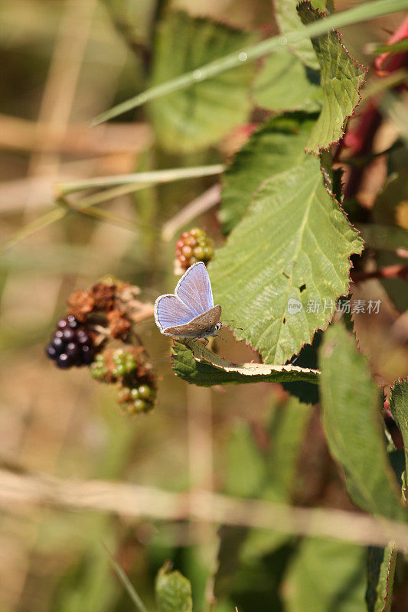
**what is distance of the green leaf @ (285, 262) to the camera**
Approx. 20.4 centimetres.

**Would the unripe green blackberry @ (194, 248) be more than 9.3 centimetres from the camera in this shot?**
Yes.

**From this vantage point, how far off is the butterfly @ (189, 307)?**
Approx. 19.7 centimetres.

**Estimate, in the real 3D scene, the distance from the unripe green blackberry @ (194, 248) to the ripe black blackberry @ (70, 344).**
Approx. 4.5 centimetres.

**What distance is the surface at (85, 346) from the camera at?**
Approx. 22.4 centimetres.

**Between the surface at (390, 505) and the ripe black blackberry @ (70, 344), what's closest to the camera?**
The surface at (390, 505).

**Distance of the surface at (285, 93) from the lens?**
Approx. 22.8 centimetres.

